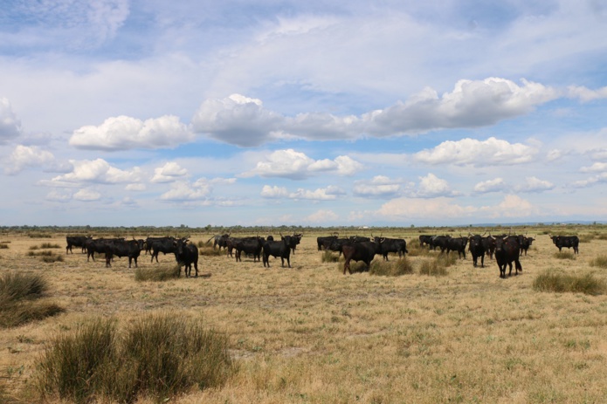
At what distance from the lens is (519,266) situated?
23641 mm

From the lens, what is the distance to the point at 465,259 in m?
32.6

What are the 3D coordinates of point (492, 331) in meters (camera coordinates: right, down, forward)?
(4.99, 3.42, 11.21)

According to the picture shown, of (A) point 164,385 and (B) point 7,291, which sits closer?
(A) point 164,385

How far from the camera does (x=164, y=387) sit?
6688 millimetres

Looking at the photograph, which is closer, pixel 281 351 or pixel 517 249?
pixel 281 351

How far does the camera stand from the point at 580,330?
10797 mm

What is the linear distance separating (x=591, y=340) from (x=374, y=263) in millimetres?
16447

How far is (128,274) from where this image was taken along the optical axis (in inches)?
977

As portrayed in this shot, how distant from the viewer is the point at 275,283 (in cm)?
2141

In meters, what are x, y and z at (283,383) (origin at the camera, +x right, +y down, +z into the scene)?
(-0.34, 3.08, 7.20)

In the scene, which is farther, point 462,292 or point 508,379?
point 462,292

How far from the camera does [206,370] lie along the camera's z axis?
7250 mm

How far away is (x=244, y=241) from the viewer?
3412cm

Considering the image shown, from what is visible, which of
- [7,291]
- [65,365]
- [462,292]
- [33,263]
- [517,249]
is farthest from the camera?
[33,263]

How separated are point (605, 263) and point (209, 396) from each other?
2727 centimetres

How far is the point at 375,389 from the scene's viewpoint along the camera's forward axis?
6992mm

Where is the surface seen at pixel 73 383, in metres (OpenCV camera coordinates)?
(-3.54, 2.80, 6.54)

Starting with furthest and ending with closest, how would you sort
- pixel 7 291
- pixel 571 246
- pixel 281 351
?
pixel 571 246 > pixel 7 291 > pixel 281 351

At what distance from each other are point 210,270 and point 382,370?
20.5 meters

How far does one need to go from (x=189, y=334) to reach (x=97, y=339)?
163cm

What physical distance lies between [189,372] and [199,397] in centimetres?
72

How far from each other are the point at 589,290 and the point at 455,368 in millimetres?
11854
